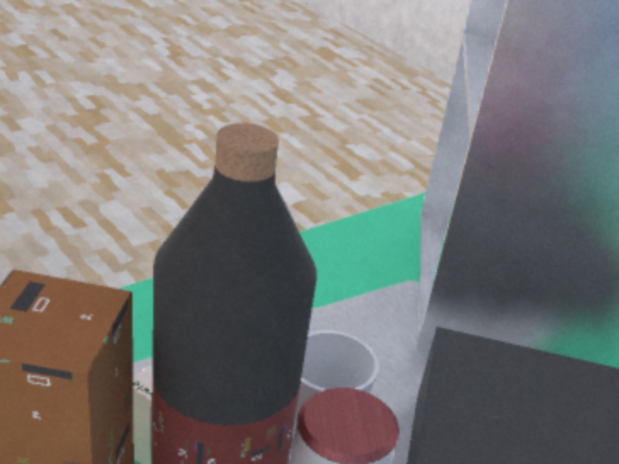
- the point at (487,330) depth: 750 mm
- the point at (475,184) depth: 672 mm
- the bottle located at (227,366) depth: 434 mm
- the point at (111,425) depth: 465 mm
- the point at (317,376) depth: 640 mm
